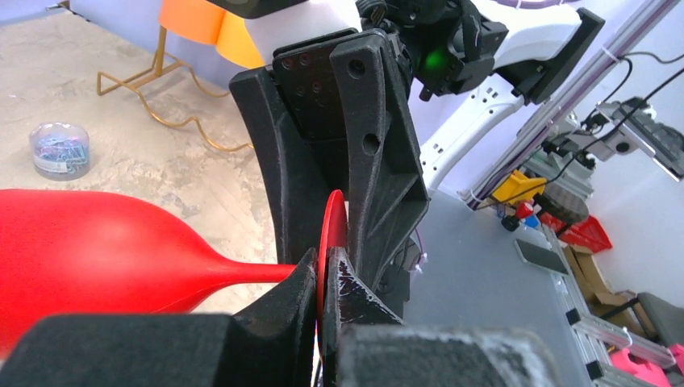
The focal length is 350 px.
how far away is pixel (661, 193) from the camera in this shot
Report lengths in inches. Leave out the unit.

94.9

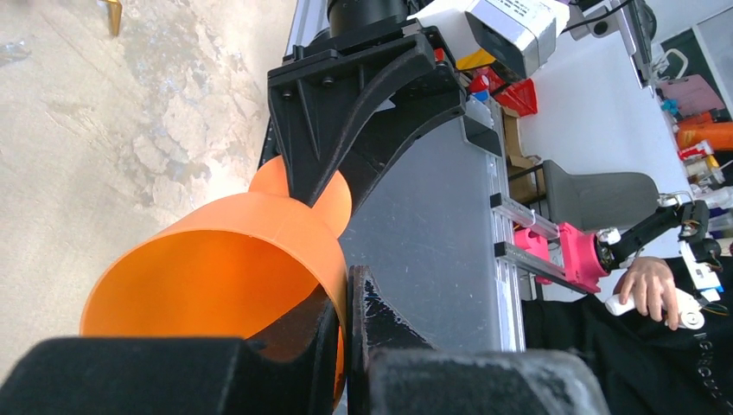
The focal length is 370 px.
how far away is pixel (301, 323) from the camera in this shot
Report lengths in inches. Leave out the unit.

3.4

